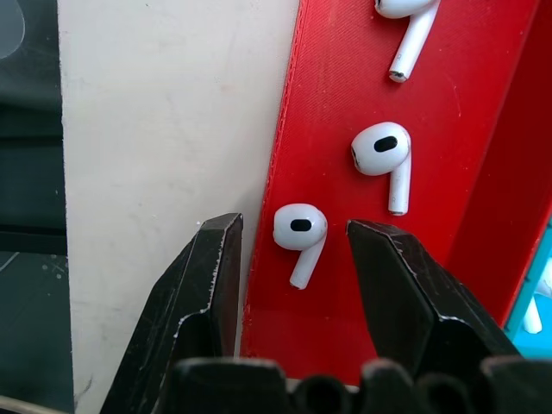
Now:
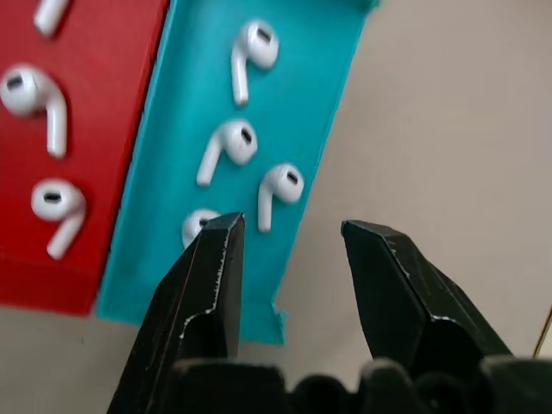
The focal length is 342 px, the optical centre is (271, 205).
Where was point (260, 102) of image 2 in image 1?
out of view
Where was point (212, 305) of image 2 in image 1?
on the gripper
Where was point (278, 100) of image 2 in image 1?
out of view
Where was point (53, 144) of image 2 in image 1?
[398, 201]
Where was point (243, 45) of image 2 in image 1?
out of view
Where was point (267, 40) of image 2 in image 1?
out of view
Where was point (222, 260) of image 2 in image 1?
on the gripper
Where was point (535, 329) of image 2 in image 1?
out of view
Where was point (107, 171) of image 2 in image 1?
[440, 222]
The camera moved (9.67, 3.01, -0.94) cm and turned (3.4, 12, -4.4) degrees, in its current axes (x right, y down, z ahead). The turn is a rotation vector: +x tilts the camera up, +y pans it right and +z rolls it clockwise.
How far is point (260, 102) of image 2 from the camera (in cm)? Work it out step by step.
Match in image 1: out of view, so can't triangulate
Depth ≈ 14.3 cm
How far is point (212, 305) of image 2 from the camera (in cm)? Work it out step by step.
Match in image 1: it moves with the camera, so can't triangulate
Depth ≈ 6.1 cm
